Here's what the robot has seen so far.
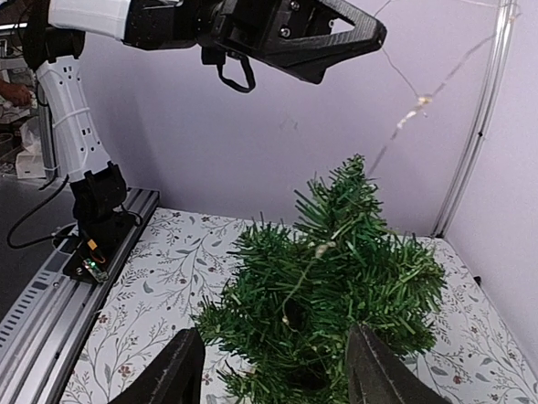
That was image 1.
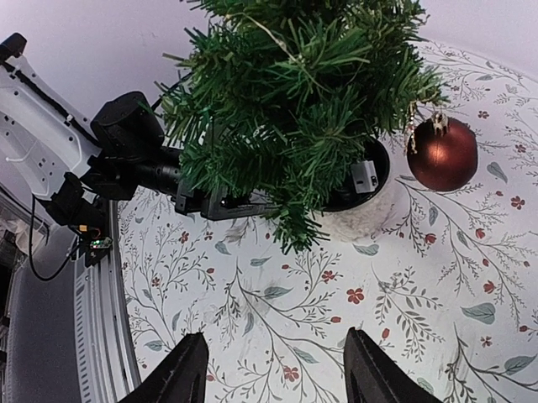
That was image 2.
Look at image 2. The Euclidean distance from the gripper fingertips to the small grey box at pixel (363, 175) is 171 mm.
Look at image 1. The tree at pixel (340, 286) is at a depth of 180 mm.
